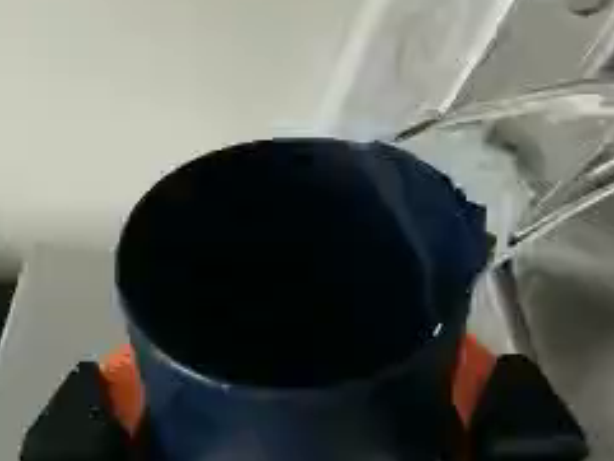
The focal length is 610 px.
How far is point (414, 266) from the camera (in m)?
0.170
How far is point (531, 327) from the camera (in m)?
0.364
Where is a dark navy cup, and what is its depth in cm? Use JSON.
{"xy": [299, 276], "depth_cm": 18.5}
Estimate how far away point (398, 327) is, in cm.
18.1
